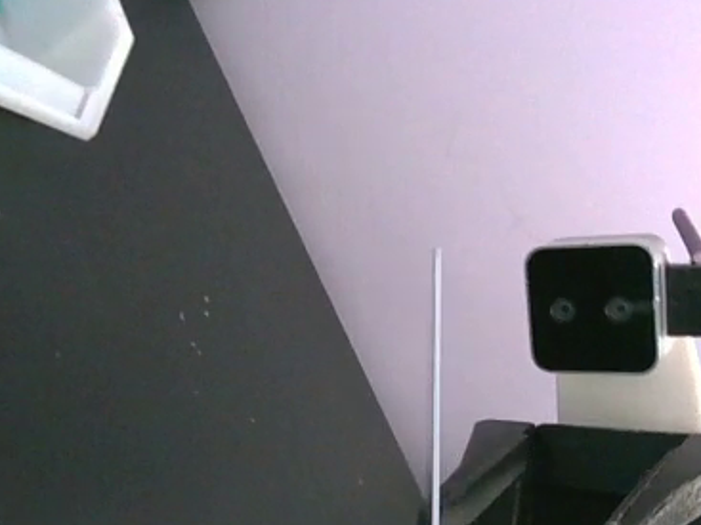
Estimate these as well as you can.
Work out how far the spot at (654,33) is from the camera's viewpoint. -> 28 inches
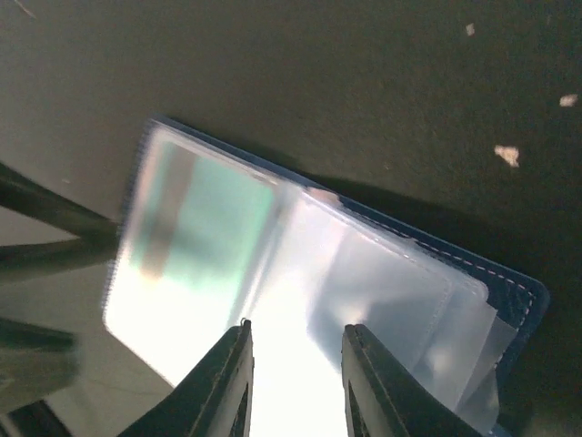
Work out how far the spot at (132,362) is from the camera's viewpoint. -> 7 inches
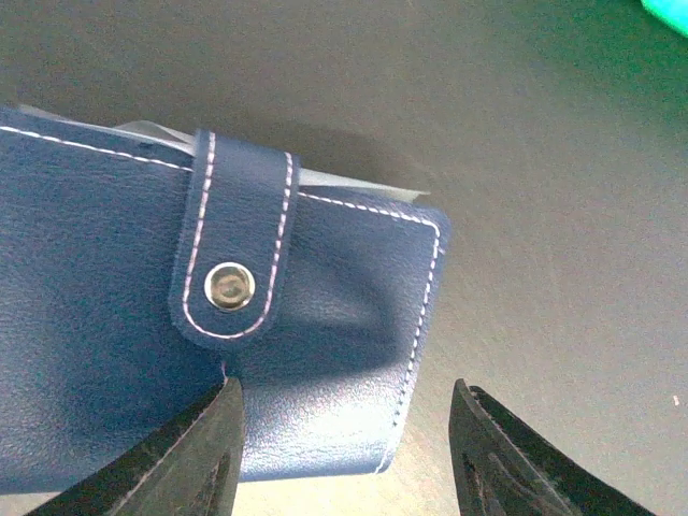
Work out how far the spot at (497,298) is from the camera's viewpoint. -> 6 inches
